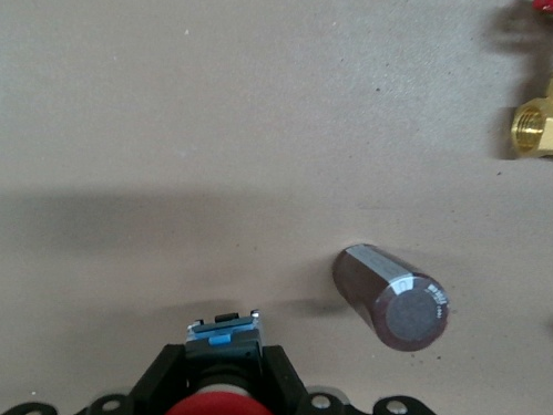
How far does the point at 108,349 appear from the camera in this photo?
0.216m

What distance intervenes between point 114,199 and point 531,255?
209mm

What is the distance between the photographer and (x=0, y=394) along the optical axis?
0.216 meters

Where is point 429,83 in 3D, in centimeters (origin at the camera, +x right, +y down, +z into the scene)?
(7.2, -5.8, 20.5)

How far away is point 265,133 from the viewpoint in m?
0.204

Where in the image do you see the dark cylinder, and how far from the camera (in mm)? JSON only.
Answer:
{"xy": [392, 297], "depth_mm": 155}

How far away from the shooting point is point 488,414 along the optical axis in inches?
9.24

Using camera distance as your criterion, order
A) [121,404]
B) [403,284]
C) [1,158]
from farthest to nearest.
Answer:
[1,158] > [403,284] > [121,404]

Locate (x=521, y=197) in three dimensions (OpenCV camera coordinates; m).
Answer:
(0.120, -0.005, 0.217)

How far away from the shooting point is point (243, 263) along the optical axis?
21.3 centimetres

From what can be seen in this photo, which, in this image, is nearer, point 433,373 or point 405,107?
point 405,107

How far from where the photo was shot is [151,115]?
199mm

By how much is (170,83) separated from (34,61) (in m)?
0.063

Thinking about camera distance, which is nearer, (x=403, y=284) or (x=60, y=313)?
(x=403, y=284)

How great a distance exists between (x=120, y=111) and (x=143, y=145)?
0.019 meters

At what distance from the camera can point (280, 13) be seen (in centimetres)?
19.6

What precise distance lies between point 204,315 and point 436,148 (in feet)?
0.461

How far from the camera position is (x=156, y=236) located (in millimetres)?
208
